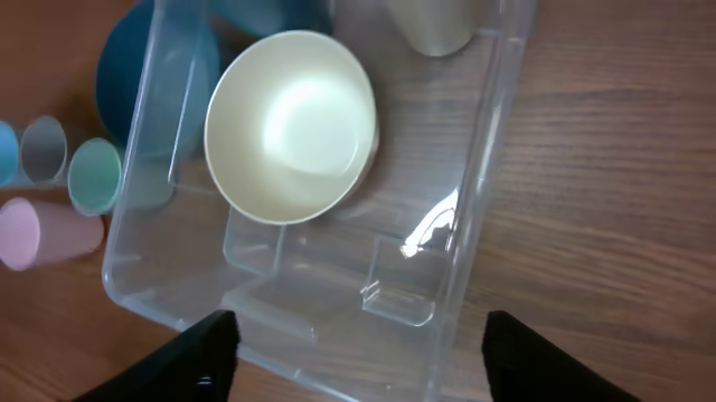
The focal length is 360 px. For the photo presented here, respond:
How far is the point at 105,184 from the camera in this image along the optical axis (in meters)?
0.412

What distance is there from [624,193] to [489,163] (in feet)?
0.568

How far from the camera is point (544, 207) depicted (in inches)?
12.33

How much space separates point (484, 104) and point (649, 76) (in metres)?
0.127

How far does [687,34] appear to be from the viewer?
0.930 ft

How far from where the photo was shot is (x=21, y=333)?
0.528 meters

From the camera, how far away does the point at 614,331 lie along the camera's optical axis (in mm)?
294

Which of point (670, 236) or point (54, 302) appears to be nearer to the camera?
point (670, 236)

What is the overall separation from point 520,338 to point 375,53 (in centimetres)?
33.8

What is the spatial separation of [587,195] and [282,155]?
0.956 feet

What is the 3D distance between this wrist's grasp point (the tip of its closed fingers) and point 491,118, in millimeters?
155

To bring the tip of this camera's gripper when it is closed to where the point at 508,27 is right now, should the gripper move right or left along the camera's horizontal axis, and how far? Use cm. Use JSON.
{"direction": "right", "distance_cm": 9.5}

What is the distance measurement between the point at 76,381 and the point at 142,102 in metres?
0.439

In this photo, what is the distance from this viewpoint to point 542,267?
313 millimetres

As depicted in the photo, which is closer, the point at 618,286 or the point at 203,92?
the point at 618,286

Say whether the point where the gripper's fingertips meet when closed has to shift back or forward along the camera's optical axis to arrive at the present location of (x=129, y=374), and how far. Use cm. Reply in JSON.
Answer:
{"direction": "back", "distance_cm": 3.3}

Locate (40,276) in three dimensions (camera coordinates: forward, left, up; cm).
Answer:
(51.8, 45.3, -11.1)

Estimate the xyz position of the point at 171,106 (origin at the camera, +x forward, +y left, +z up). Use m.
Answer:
(0.310, 0.157, 0.080)

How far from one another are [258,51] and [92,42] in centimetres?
33.4

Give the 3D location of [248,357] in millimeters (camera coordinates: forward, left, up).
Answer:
(245, 72, -108)

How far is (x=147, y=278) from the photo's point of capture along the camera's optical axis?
0.314 m

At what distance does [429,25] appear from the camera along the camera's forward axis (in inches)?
10.68

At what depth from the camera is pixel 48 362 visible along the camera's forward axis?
1.666 feet

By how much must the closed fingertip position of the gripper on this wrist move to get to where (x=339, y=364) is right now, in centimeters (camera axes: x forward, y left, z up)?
(27.5, 1.5, -13.4)

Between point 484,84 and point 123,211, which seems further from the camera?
point 484,84
